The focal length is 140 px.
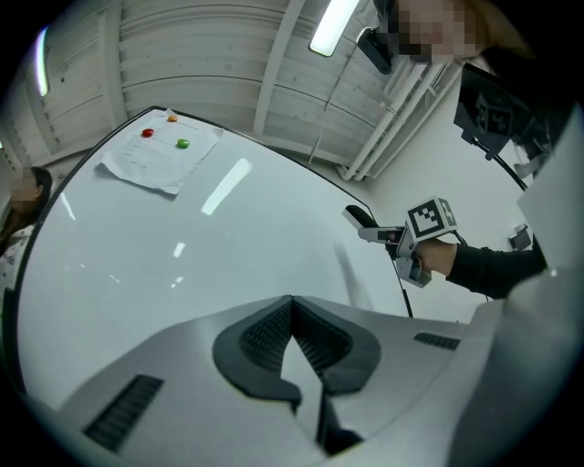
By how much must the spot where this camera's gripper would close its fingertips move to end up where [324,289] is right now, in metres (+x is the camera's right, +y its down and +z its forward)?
(0.063, 0.069, 0.167)

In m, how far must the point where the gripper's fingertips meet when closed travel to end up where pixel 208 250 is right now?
0.154

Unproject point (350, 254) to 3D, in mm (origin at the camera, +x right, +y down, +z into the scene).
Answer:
(191, 73, 417)

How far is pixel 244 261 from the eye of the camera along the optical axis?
0.211 m

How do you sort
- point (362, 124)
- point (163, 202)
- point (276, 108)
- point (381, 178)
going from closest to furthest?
point (163, 202) → point (276, 108) → point (362, 124) → point (381, 178)

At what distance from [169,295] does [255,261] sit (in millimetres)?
136

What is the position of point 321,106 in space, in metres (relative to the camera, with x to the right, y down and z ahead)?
(0.332, -1.369, 1.164)

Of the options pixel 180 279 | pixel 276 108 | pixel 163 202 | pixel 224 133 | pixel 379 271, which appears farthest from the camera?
pixel 276 108

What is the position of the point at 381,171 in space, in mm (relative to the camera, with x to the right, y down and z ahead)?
(1253, -835, 1610)

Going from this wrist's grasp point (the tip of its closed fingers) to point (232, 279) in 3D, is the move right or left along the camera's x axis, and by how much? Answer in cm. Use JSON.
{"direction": "left", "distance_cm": 9.3}

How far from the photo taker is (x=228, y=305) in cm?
16.5

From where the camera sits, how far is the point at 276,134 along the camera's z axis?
1.323 m

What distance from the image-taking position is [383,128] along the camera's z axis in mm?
1058

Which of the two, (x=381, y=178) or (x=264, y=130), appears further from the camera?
(x=381, y=178)

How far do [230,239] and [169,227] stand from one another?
0.097 metres

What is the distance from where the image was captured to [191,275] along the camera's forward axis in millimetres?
156

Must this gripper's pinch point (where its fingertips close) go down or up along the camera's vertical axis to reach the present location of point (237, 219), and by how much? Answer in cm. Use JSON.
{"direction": "up", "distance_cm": 7.7}

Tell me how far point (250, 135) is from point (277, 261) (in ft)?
4.774

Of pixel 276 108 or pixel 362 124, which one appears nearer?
pixel 276 108

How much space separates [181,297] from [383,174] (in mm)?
2195

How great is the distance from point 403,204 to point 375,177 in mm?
565

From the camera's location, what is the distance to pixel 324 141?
1.534m

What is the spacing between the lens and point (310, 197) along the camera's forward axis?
0.447 meters

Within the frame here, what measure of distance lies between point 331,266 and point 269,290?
18.3cm

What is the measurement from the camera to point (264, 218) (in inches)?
11.13

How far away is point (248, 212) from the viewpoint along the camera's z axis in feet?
0.875

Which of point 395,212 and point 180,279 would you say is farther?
point 395,212
